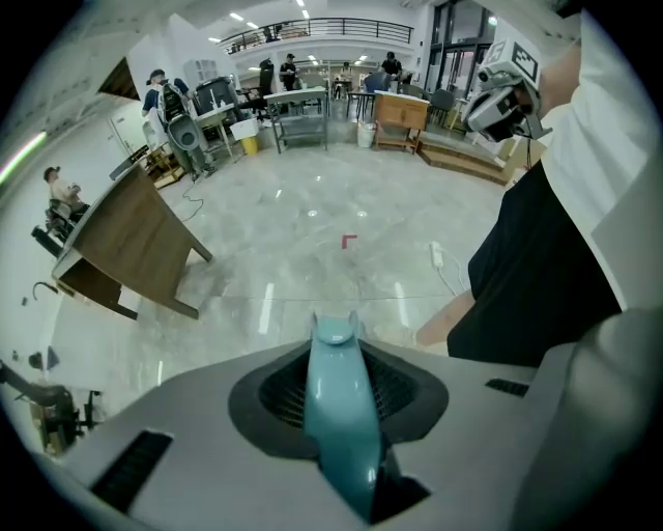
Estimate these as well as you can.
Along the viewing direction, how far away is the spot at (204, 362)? roughly 581 mm
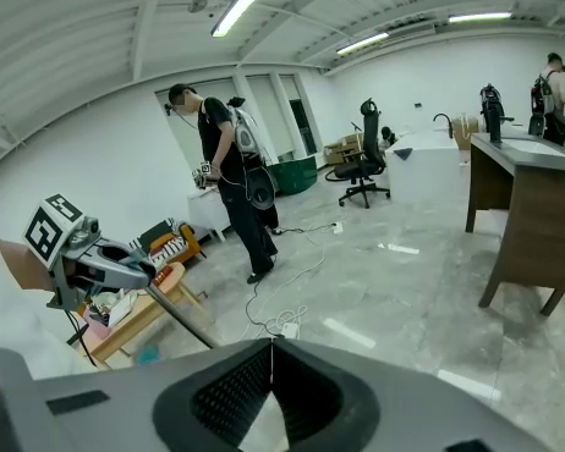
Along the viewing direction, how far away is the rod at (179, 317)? roughly 258 mm
